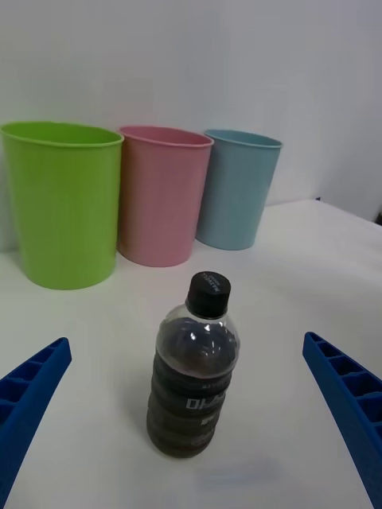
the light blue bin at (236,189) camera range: 60.9 cm.
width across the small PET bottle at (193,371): 6.5 cm.
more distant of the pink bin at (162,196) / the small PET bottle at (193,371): The pink bin.
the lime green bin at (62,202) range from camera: 41.5 cm.
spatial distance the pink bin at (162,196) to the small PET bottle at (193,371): 33.8 cm.
